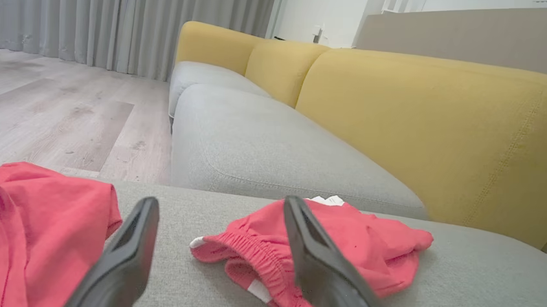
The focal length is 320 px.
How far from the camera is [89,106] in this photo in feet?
5.953

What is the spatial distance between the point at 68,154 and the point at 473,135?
4.316 feet

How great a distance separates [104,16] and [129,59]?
456mm

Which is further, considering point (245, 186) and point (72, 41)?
point (72, 41)

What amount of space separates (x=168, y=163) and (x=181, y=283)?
3.919 feet

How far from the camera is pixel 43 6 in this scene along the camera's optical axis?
2.829 meters

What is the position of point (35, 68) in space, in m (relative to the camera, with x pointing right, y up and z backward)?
(-1.958, 0.728, -2.385)

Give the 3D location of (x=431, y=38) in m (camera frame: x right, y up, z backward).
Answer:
(0.633, 0.465, -1.440)

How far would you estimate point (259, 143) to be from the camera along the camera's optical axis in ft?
2.469

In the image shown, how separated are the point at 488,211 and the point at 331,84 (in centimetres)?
83.8

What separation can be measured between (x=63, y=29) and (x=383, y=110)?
325.6 centimetres

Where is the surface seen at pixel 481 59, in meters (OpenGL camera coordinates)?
(0.694, 0.316, -1.207)

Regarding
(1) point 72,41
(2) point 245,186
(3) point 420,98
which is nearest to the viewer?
(2) point 245,186

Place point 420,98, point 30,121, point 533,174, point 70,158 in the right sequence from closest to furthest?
point 533,174 < point 420,98 < point 70,158 < point 30,121

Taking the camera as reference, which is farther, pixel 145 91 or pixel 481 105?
pixel 145 91

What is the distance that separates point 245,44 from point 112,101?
119.9cm

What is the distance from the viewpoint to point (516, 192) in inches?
29.88

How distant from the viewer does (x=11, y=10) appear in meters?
2.728

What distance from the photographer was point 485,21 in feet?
4.015

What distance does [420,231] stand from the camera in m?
0.394

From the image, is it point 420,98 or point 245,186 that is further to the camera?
point 420,98

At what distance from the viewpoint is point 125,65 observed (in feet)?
10.634

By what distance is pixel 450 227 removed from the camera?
585mm
